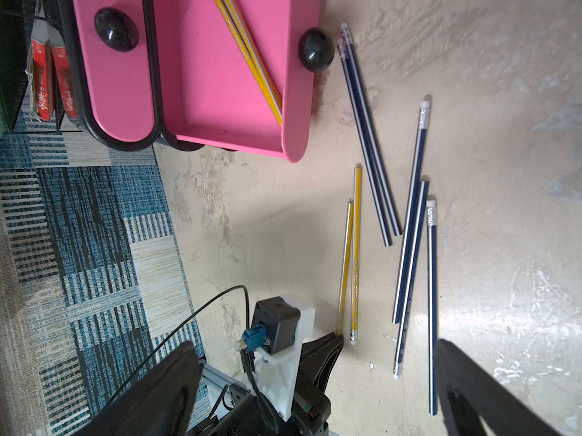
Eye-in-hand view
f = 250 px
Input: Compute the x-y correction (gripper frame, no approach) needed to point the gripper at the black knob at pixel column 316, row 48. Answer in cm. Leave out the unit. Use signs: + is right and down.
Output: -0.1, -11.3
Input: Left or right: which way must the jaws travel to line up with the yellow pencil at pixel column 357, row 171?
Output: right
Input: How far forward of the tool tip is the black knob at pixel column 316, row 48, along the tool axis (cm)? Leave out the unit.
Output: 17.6
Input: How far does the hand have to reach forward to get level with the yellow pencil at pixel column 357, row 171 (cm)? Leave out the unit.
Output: 18.0
